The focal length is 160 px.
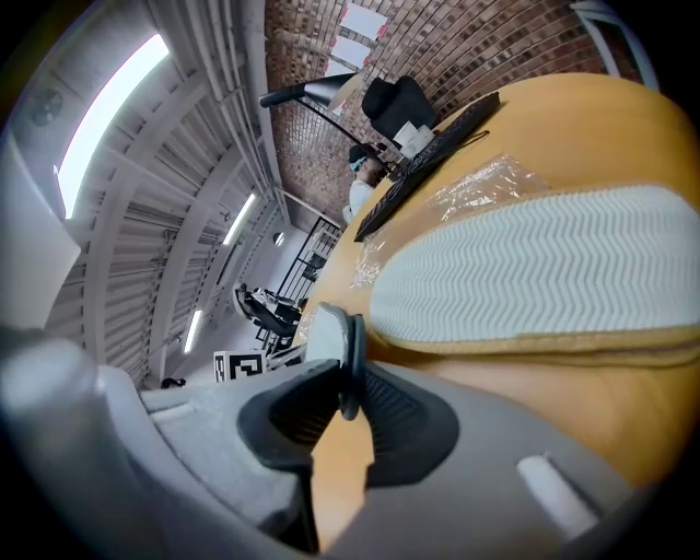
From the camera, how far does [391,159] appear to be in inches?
66.74

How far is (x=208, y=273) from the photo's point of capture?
364.0 centimetres

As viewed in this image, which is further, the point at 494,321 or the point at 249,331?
the point at 249,331

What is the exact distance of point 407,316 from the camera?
0.431ft

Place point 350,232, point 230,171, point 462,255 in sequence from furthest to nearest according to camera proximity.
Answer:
point 230,171
point 350,232
point 462,255

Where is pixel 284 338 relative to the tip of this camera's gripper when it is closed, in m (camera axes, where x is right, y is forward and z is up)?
(-0.677, 1.465, -0.557)

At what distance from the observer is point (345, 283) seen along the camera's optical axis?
1.322ft

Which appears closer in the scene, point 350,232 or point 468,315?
point 468,315

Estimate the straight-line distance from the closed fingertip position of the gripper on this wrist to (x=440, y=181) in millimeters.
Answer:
301

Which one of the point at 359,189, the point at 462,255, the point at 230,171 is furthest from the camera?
the point at 230,171

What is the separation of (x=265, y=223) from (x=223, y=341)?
3901 mm

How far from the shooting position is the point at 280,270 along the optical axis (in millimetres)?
4799

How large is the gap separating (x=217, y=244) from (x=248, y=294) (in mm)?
3291

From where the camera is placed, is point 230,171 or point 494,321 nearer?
point 494,321

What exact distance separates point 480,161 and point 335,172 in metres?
2.93

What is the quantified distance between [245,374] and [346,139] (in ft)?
7.93

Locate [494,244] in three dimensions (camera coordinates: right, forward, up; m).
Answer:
(0.092, 0.086, 0.022)

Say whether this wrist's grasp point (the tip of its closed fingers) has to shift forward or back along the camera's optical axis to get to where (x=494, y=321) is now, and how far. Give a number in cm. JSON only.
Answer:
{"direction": "back", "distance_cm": 3.5}

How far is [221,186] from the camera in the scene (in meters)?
2.12

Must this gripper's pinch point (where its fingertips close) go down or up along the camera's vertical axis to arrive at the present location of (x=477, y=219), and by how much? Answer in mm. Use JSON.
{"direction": "up", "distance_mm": 98}

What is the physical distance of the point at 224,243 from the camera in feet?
9.41

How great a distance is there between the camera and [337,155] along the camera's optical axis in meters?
2.09

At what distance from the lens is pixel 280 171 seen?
330.4cm

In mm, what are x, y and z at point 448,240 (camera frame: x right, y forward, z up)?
(80, 122, 32)

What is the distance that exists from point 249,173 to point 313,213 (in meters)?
2.10

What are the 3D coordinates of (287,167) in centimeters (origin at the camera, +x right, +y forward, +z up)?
(-139.6, 304.5, 240.8)
